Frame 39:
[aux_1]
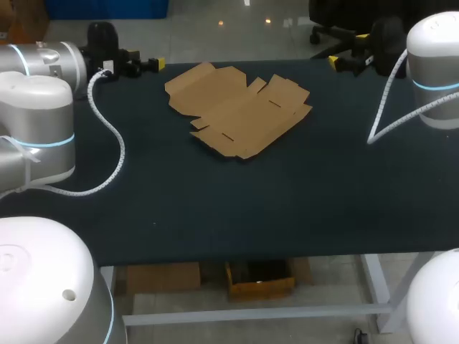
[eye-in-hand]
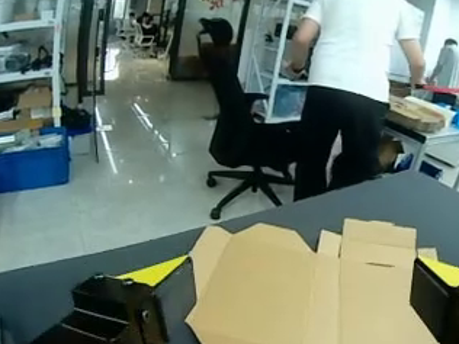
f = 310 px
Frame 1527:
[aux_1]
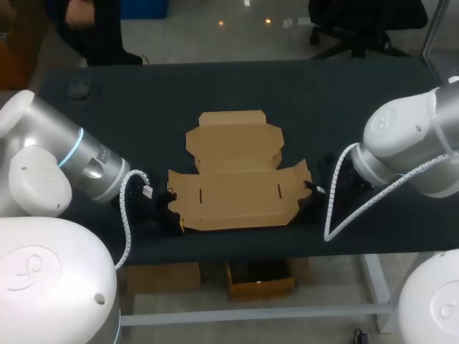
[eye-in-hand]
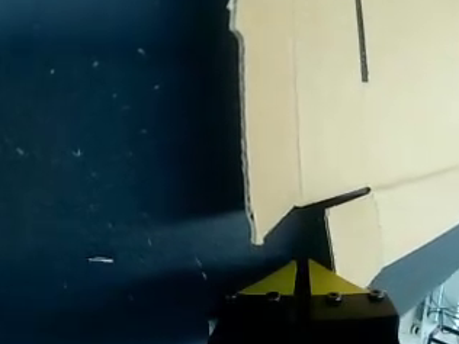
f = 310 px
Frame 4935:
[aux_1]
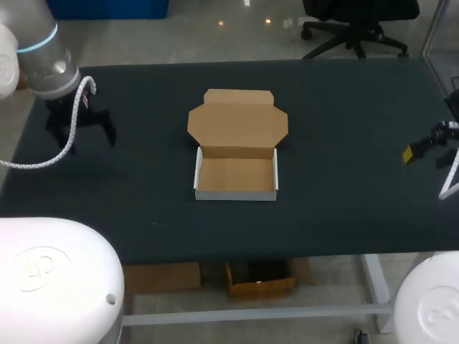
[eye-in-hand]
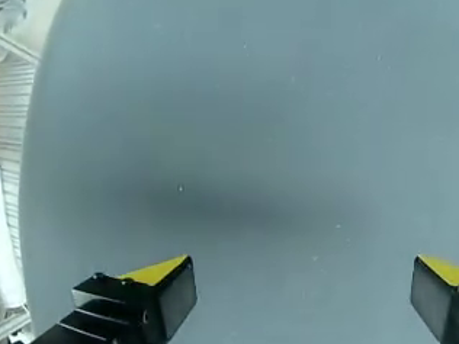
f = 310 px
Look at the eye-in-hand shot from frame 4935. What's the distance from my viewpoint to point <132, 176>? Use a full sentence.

Point <132, 176> is at a depth of 0.22 m.

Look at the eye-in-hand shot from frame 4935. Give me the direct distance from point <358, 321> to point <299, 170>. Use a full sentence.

The Euclidean distance from point <358, 321> to point <299, 170> measures 0.12 m.

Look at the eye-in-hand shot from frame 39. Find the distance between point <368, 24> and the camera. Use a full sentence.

In camera coordinates, point <368, 24> has a depth of 1.05 m.

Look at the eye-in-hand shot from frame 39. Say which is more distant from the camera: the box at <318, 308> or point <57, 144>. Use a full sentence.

Of the two, the box at <318, 308> and point <57, 144>, the farther is point <57, 144>.

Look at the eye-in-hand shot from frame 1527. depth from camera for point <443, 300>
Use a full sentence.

Seen from the camera, point <443, 300> lies at a depth of 1.31 m.

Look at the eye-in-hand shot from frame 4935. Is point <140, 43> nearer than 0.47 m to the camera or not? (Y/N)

Y

